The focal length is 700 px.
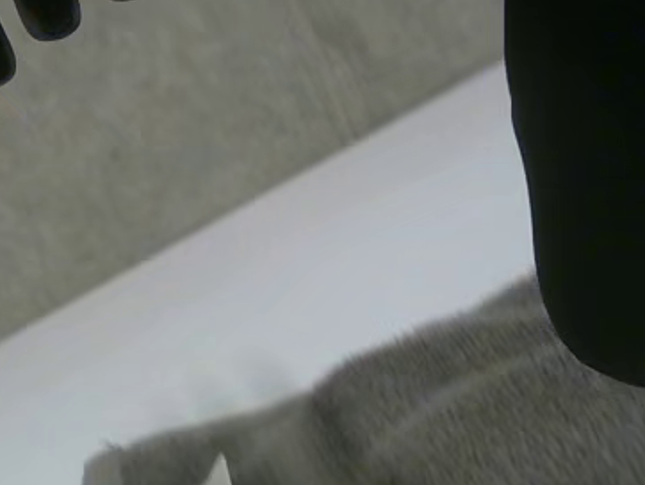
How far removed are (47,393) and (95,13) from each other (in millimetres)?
312

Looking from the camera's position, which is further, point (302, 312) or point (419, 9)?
point (419, 9)

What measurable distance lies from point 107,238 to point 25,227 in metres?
0.071

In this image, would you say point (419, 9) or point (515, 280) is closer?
point (515, 280)

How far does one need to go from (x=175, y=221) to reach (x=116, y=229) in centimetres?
5.4

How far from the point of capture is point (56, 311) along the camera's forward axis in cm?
61.1

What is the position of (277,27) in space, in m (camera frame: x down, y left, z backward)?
(-0.195, 0.042, -0.631)

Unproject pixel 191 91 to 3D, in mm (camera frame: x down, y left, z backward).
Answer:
(-134, 117, -615)

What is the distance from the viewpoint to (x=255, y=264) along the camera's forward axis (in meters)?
0.519

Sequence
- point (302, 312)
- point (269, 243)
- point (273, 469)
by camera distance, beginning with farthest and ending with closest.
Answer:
point (269, 243)
point (302, 312)
point (273, 469)

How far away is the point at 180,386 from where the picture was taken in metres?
0.414

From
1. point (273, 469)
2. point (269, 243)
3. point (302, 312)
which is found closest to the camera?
point (273, 469)

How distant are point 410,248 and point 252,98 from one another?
0.924 ft

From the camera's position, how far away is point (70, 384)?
1.646 ft

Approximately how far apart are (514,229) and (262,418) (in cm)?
16.5

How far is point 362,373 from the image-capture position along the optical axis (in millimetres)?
324

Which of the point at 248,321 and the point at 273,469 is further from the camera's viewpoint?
the point at 248,321

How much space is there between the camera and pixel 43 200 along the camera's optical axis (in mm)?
587

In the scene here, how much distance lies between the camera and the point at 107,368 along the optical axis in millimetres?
493

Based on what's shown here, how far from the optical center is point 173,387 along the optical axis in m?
0.417

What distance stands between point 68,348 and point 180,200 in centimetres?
16.4

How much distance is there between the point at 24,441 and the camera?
459mm

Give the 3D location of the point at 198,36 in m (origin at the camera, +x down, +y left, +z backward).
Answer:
(-0.181, 0.109, -0.607)
